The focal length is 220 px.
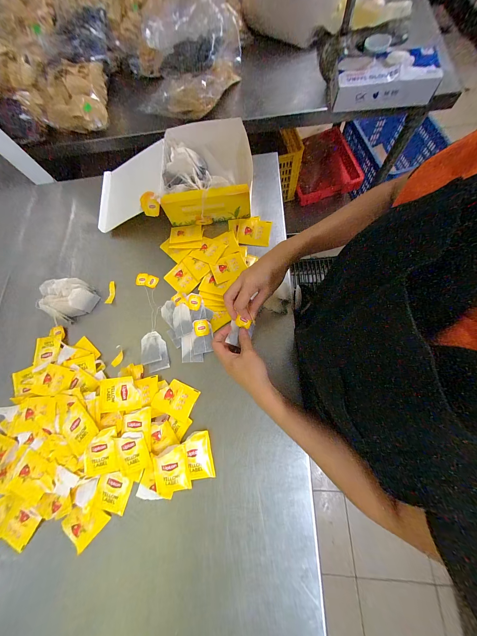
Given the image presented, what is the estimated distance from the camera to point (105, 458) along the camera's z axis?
1.252 ft

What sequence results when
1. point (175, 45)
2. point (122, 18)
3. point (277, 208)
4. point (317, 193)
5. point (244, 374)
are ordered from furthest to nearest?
1. point (317, 193)
2. point (122, 18)
3. point (175, 45)
4. point (277, 208)
5. point (244, 374)

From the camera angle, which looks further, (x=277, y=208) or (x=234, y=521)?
(x=277, y=208)

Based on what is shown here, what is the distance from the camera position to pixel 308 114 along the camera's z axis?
65.8cm

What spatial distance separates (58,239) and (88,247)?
0.13 metres

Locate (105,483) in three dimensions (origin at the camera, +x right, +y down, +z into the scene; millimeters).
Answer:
(-225, 278, 380)

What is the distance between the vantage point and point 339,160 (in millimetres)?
1225

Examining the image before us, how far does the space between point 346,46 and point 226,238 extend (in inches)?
28.69

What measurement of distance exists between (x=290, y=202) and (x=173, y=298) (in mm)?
1222

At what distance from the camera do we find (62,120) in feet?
2.13

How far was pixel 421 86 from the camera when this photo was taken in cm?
56.9

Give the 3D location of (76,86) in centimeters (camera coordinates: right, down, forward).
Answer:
(-49.0, -69.9, 63.1)

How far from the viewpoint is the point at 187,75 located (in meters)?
0.60

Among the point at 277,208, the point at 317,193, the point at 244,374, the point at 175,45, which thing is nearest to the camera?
the point at 244,374

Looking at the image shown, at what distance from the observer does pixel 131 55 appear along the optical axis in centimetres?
69.5

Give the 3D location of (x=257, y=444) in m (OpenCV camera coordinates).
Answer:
(0.029, 0.211, 0.383)

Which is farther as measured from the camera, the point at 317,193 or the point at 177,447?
the point at 317,193

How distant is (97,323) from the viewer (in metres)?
0.48

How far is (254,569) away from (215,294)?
1.406ft

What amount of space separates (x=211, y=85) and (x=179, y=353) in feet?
2.41

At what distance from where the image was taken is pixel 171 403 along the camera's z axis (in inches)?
15.83

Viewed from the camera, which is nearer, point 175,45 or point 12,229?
point 12,229

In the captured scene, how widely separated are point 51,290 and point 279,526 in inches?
22.95
